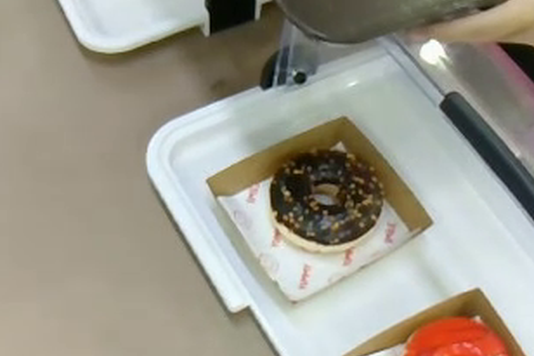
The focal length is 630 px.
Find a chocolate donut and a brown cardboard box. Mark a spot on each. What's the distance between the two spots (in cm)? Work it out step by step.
Chocolate donut: pixel (325, 193), depth ≈ 50.9 cm
Brown cardboard box: pixel (470, 304), depth ≈ 48.7 cm
Offset across the image ≈ 14.5 cm
Depth offset = 50.9 − 48.7 = 2.2 cm
Straight-line distance = √(offset across the image² + depth offset²) = √(14.5² + 2.2²) = 14.7 cm
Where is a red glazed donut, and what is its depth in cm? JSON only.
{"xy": [451, 344], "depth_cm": 45.7}
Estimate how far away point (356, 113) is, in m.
0.59
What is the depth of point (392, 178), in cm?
52.7
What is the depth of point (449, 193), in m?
0.56
